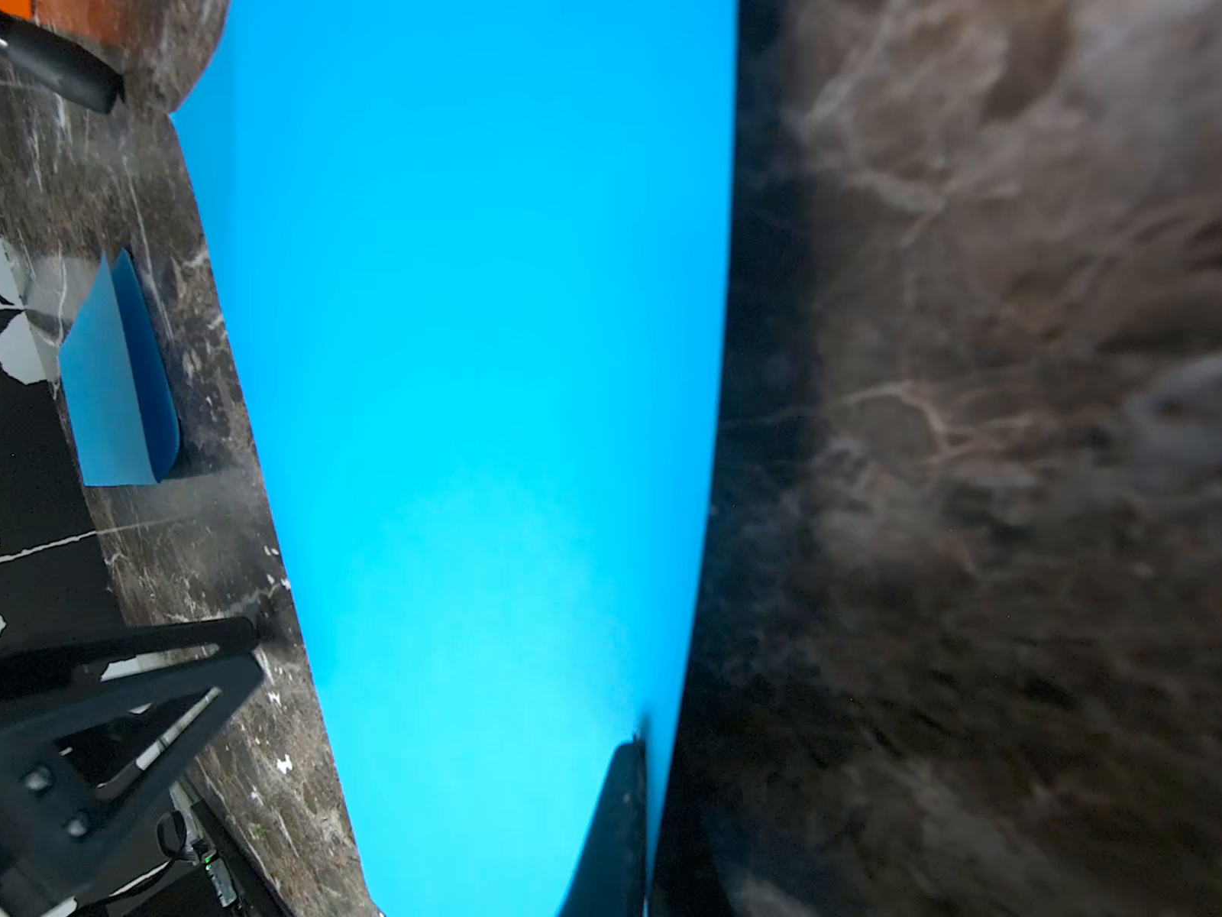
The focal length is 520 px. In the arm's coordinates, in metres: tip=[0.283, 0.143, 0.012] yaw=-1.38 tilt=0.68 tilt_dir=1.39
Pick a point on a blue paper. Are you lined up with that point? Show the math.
Blue paper: pixel (464, 199)
Spot straight below the gripper: (652, 750)
Gap right in the image ≈ -0.037 m
Gap up in the image ≈ 0.094 m
Image right, in the arm's axes = (cos(yaw), sin(yaw)) = (cos(-1.38), sin(-1.38)) = (0.190, -0.982)
Image up, in the arm's axes = (-sin(yaw), cos(yaw)) = (0.982, 0.190)
Move = gap right × image right + gap up × image up = -0.037 × (0.190, -0.982) + 0.094 × (0.982, 0.190) = (0.085, 0.054) m
Goal = tip + move = (0.283, 0.143) + (0.085, 0.054) = (0.368, 0.197) m
Distance to move = √(0.085² + 0.054²) = 0.101 m
Lined up (within 0.02 m)? 0.101 ≥ 0.02, so no
